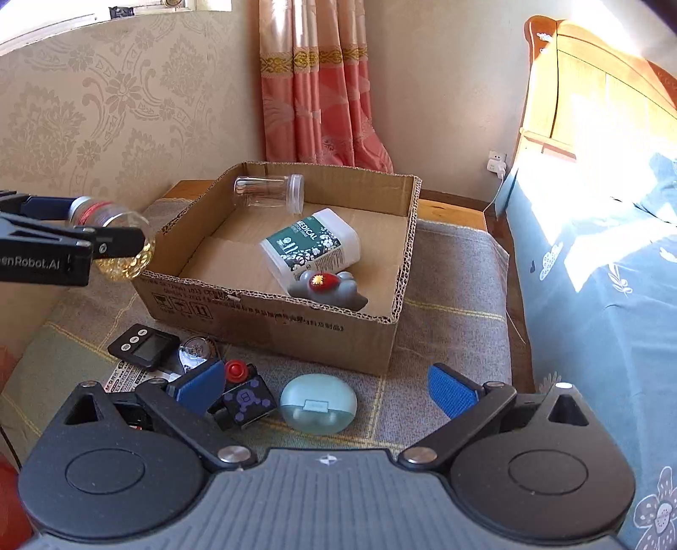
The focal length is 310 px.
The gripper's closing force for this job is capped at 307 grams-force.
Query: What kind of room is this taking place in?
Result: It looks like a bedroom, with a bed along the right side.
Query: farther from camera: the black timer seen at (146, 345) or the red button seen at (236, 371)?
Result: black timer
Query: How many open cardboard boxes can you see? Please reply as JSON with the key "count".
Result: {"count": 1}
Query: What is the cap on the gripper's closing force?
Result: The closing force is capped at 307 grams-force.
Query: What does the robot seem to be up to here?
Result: It seems to be sorting small items into or out of an open cardboard box.
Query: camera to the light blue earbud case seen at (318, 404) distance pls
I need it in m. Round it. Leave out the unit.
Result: 0.23
